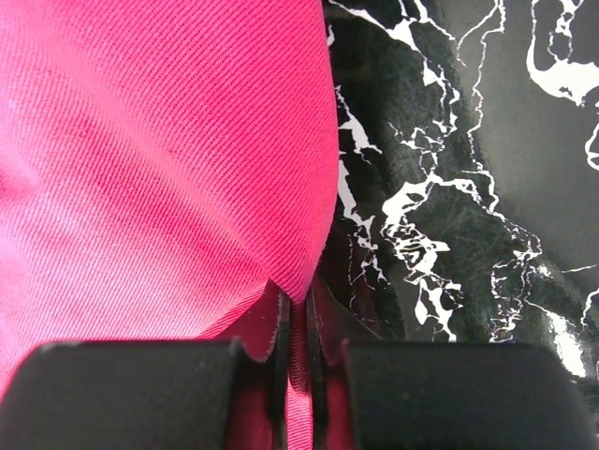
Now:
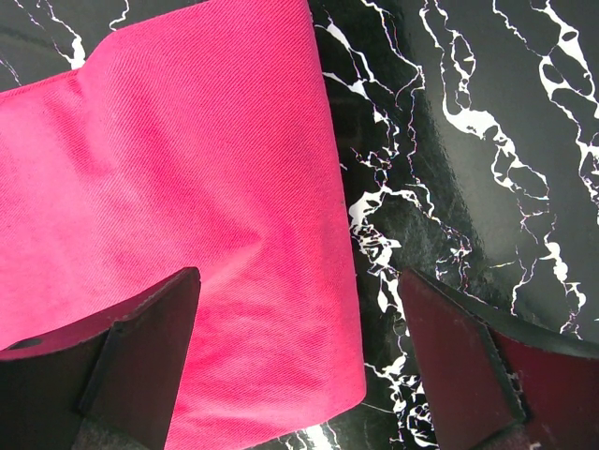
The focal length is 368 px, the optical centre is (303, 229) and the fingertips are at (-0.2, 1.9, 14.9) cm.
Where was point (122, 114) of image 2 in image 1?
[25, 101]
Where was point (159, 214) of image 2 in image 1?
[118, 247]
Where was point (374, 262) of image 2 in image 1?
[413, 268]
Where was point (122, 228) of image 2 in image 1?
[67, 271]
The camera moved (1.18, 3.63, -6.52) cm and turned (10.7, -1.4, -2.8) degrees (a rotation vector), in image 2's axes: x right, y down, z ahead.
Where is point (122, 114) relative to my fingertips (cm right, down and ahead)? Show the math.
In image 1: (25, 101)
Lens distortion: small
Without the rotation = (25, 101) rotated by (-10.7, 1.4, 2.8) degrees = (56, 164)
Parallax in x = 56 - 122 = -66 px
Pixels from centre = 56 - 303 = -247 px
Depth = (focal length * move right - pixels from centre * move ahead) / parallax = (368 * 1.18 - (-247) * (-6.52)) / (-66) = (434.24 - 1610.44) / (-66) = -1176.2 / (-66) = 17.8 cm
Right of the camera = (x - centre x) * depth / focal length = (122 - 303) * 17.8 / 368 = -8.8 cm
Down from the camera = (y - centre y) * depth / focal length = (114 - 229) * 17.8 / 368 = -5.6 cm
Offset = (right, down, depth) - fingertips = (-8.8, -5.6, 17.8) - (-0.2, 1.9, 14.9) = (-8.6, -7.5, 2.9) cm
Would the fingertips close on that exact spot? no
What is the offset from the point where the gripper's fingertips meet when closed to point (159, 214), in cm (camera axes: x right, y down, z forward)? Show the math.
In image 1: (118, 247)
Lens distortion: small
Without the rotation = (118, 247) rotated by (-10.7, 1.4, 2.8) degrees = (122, 308)
Parallax in y = 308 - 214 = 94 px
Pixels from centre = 308 - 229 = 79 px
Depth = (focal length * move down - pixels from centre * move ahead) / parallax = (368 * 3.63 - 79 * (-6.52)) / 94 = (1335.84 - (-515.08)) / 94 = 1850.92 / 94 = 19.7 cm
Right of the camera = (x - centre x) * depth / focal length = (159 - 303) * 19.7 / 368 = -7.7 cm
Down from the camera = (y - centre y) * depth / focal length = (214 - 229) * 19.7 / 368 = -0.8 cm
Offset = (right, down, depth) - fingertips = (-7.7, -0.8, 19.7) - (-0.2, 1.9, 14.9) = (-7.5, -2.7, 4.8) cm
Would the fingertips close on that exact spot? no
